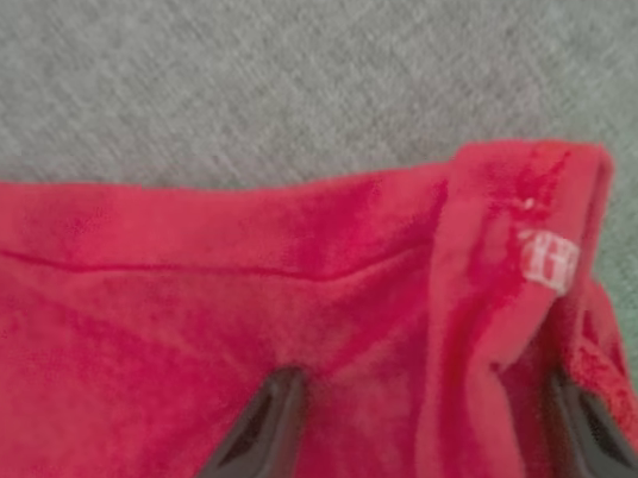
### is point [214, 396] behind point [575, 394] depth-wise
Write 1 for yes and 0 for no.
1

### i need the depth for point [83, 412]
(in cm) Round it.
11

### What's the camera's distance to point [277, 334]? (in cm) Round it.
10

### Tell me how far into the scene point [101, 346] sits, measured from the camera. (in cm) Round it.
11

